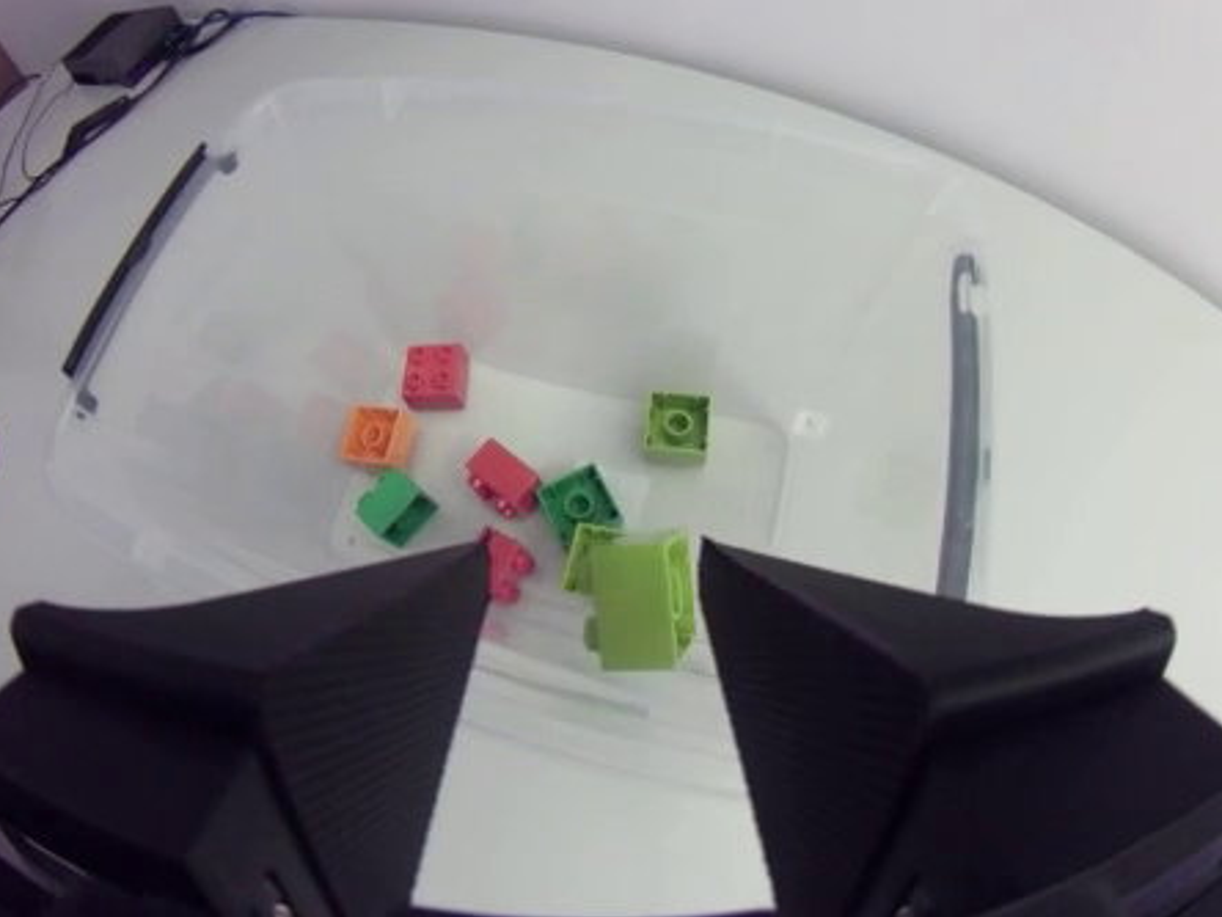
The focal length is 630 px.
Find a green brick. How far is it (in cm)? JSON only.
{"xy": [672, 408], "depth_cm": 31.9}
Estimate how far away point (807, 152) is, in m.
0.182
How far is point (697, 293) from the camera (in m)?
0.251
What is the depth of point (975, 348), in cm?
15.9
